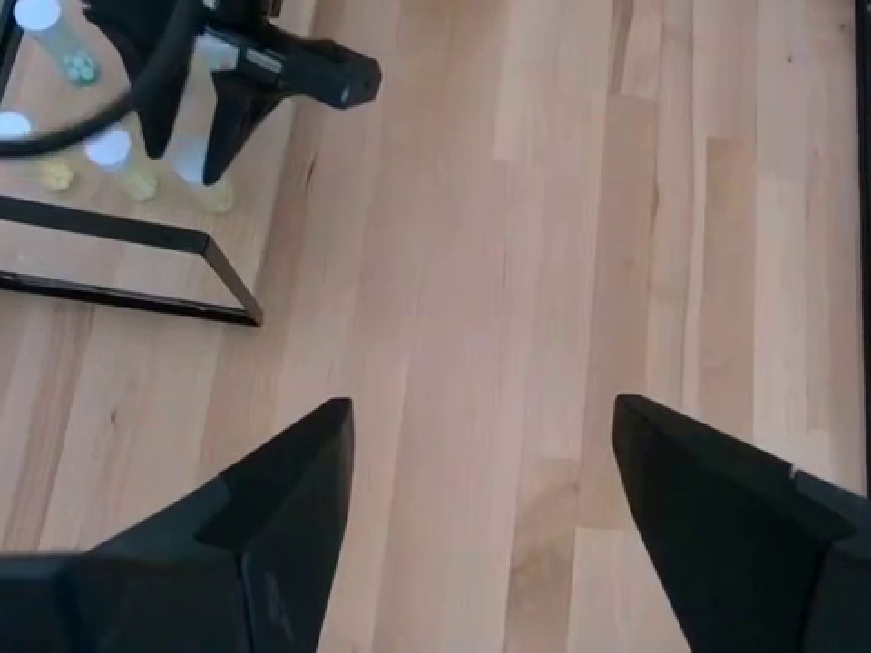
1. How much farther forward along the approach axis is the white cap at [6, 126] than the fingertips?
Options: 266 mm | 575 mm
266 mm
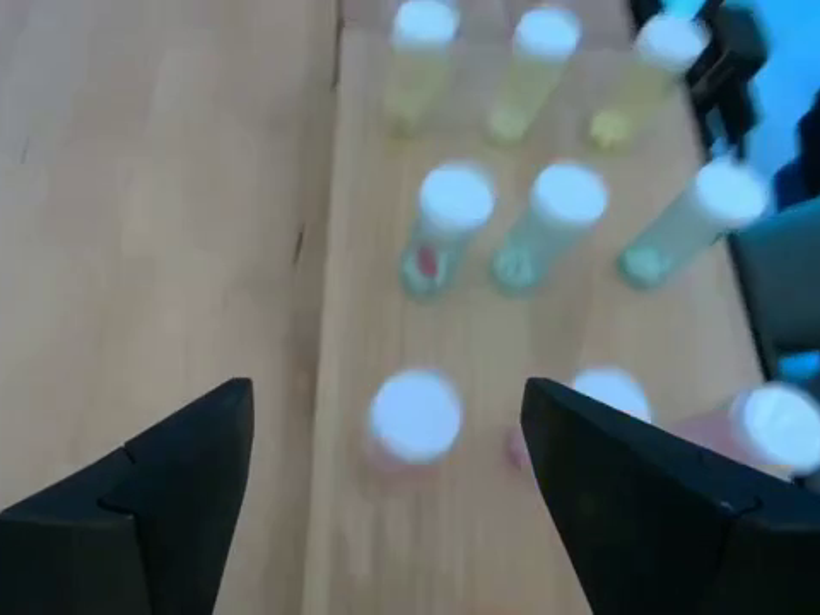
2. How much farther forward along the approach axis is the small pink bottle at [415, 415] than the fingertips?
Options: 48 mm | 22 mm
48 mm
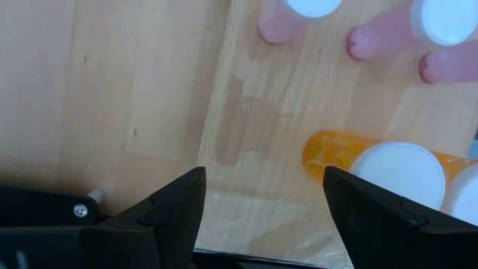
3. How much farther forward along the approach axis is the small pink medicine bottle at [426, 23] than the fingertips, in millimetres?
12 mm
